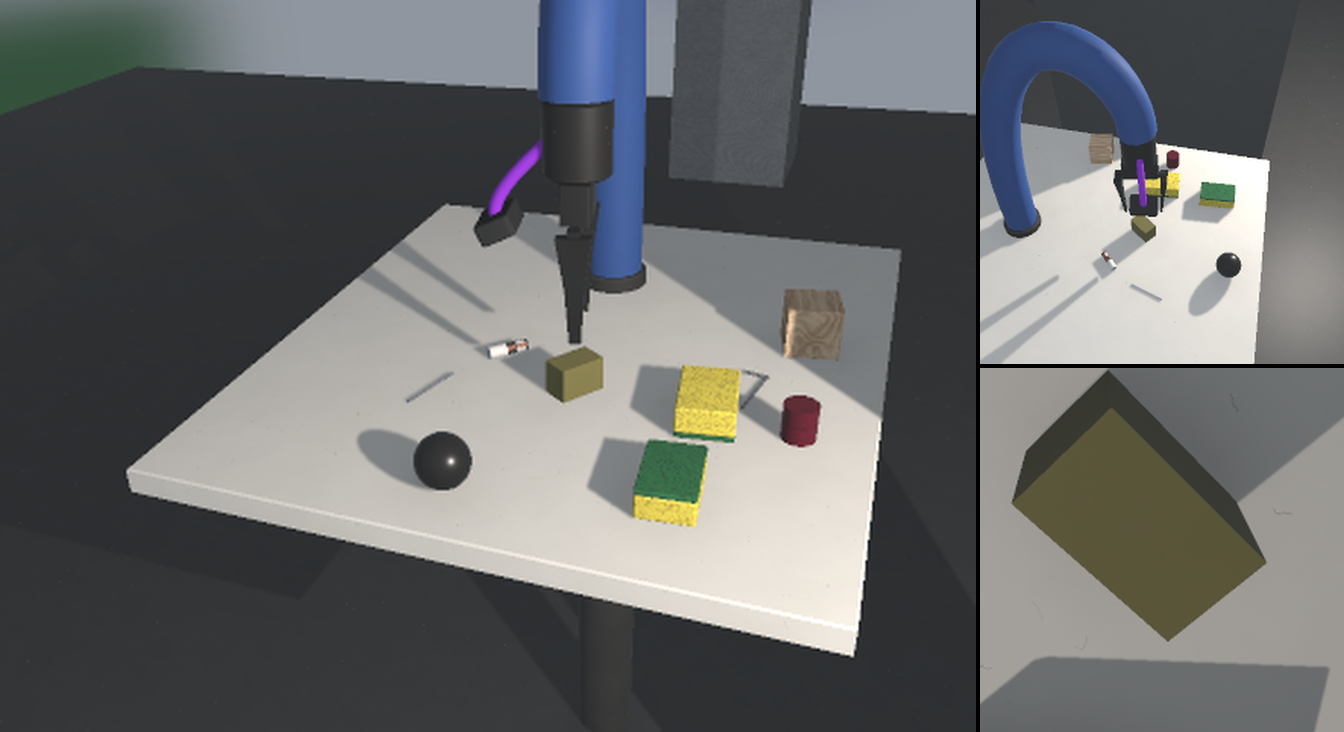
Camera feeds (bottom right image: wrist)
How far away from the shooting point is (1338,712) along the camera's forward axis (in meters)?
0.25

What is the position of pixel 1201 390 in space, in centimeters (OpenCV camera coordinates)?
(1.1, -4.4, 19.0)

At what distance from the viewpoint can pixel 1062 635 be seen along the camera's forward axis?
222mm

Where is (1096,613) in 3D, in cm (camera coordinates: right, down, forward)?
(-2.1, 2.1, 22.0)

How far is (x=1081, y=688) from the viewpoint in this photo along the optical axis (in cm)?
23.3

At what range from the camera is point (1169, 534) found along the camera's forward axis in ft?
0.54

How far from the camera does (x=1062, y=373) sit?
0.18 meters

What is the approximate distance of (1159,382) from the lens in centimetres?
18.8

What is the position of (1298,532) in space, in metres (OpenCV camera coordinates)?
(0.042, -0.006, 0.213)

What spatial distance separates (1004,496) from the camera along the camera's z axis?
0.20 m

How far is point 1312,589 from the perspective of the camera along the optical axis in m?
0.22

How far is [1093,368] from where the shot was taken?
184mm
